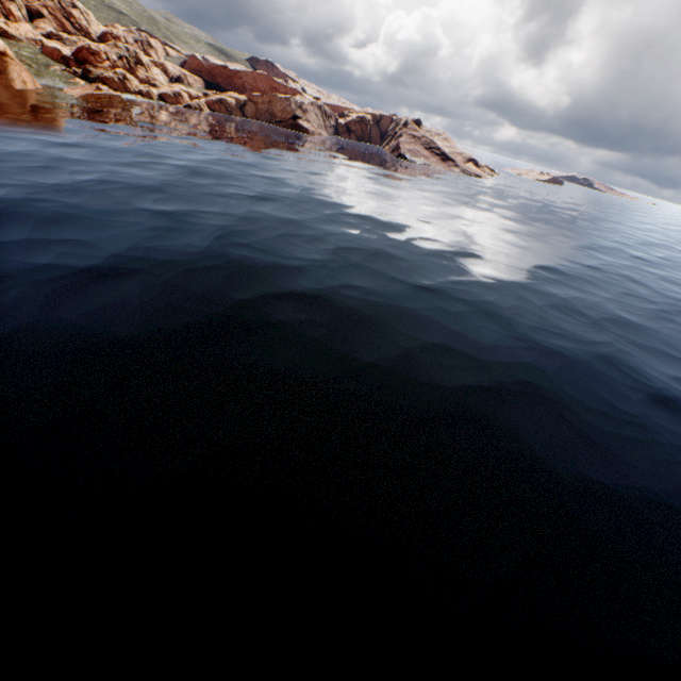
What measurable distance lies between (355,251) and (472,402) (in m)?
15.9

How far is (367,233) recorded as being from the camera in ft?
102

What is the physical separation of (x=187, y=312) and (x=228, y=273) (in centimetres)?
449

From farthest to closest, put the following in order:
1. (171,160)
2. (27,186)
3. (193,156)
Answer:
(193,156)
(171,160)
(27,186)

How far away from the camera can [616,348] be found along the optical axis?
22000 mm

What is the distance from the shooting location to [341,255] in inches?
982

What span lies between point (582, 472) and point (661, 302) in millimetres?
31794

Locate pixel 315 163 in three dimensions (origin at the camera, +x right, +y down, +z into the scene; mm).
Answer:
(-4243, -30064, 57781)

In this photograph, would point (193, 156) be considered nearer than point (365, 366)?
No

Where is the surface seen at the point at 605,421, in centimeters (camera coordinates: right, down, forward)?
(1192, 366, 1529)

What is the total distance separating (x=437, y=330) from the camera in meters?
18.9

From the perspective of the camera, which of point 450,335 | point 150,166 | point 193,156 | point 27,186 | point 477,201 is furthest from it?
point 477,201

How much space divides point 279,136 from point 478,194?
46344 millimetres

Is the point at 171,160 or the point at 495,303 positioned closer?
the point at 495,303

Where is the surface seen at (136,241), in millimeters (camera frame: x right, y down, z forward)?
(-11885, -5803, 19859)

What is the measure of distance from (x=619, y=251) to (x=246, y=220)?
182 ft

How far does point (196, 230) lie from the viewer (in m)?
23.0

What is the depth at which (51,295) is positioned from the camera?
14180mm

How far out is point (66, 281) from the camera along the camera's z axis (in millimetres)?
15188

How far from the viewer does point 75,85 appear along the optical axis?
69.6 m

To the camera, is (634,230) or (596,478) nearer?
(596,478)

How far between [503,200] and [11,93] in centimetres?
8583

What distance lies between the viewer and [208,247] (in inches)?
834
